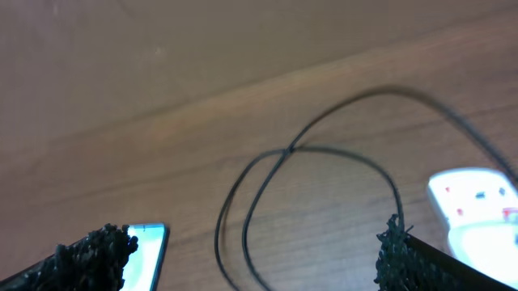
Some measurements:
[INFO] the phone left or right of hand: Left.
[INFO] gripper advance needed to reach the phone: 15.8 cm.
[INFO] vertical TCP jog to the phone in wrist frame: Down by 21.4 cm.
